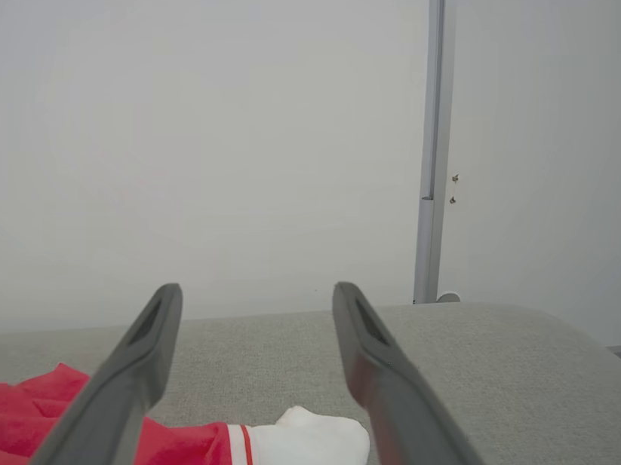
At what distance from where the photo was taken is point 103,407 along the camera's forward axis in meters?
0.067

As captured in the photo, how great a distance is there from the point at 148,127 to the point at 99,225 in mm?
181

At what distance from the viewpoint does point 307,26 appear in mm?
534

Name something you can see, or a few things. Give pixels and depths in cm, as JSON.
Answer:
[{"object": "post", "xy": [429, 146], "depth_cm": 66.6}]

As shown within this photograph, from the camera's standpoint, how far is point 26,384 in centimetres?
30.3

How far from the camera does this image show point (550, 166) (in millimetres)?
727

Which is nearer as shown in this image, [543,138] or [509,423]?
[509,423]

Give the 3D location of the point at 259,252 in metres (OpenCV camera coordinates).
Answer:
(-0.086, 0.034, 0.625)

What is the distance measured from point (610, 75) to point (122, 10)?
0.793 meters

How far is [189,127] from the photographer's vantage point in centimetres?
54.6

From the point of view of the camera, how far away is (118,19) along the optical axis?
1.591ft

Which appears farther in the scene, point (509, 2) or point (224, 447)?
point (509, 2)

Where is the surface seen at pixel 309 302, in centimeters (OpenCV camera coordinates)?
(-0.3, 12.4, 66.7)

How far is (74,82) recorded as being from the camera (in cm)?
49.6

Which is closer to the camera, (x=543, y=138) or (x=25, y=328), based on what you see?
(x=25, y=328)

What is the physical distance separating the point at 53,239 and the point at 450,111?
2.274 feet

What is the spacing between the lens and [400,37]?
1.824 ft

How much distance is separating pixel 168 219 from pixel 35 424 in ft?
1.249
